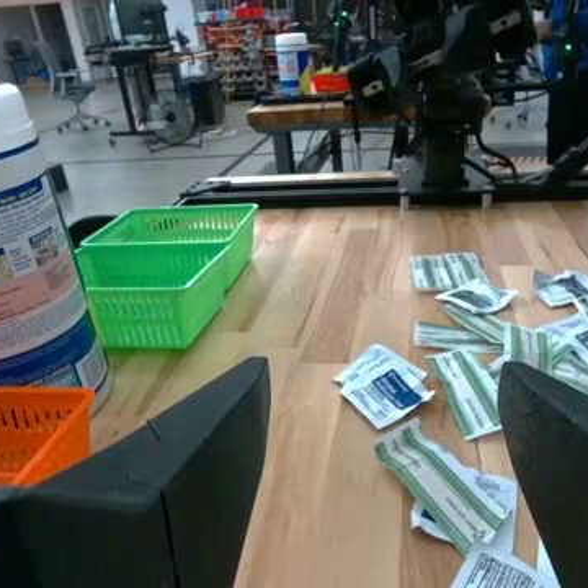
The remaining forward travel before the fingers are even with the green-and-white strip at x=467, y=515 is 12.3 cm.
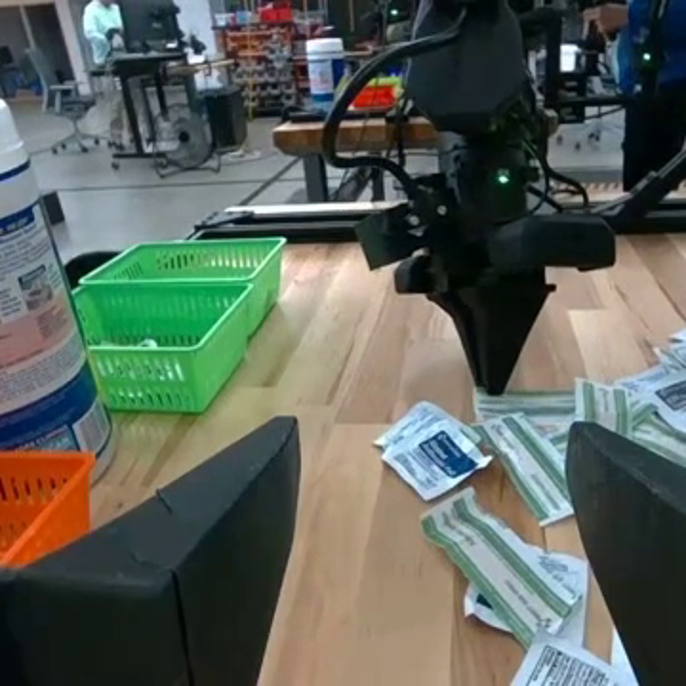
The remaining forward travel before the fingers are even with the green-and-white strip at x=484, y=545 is 15.6 cm.
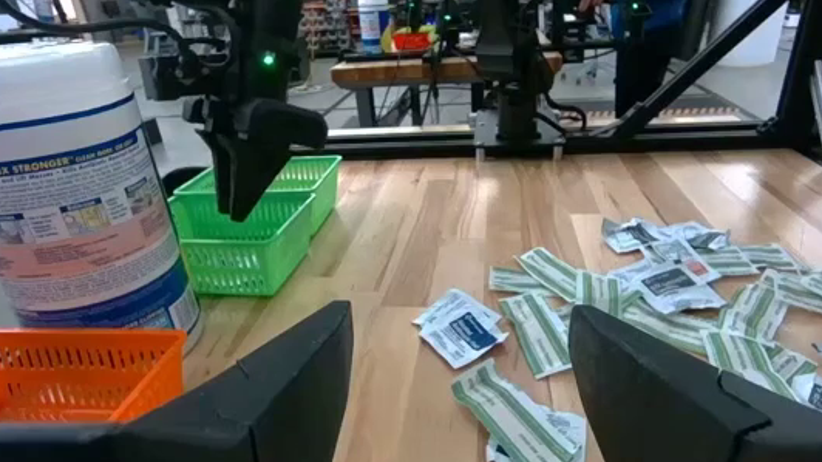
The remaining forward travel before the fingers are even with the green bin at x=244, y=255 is 28.7 cm.
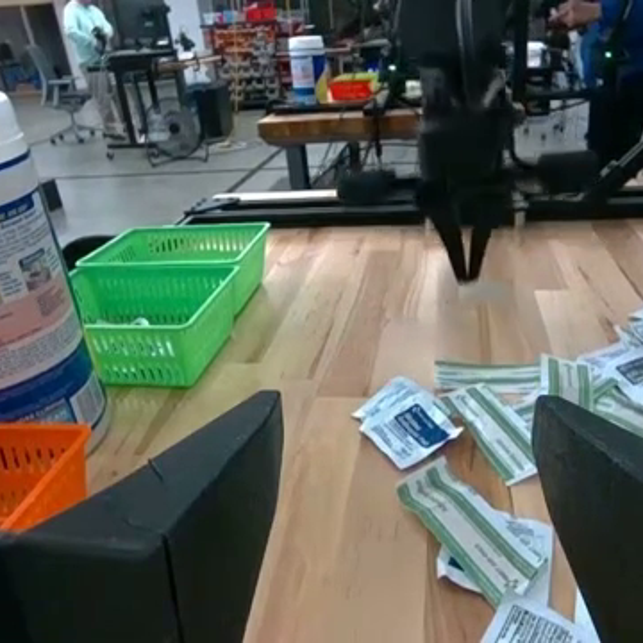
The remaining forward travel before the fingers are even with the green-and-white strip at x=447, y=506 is 15.9 cm.
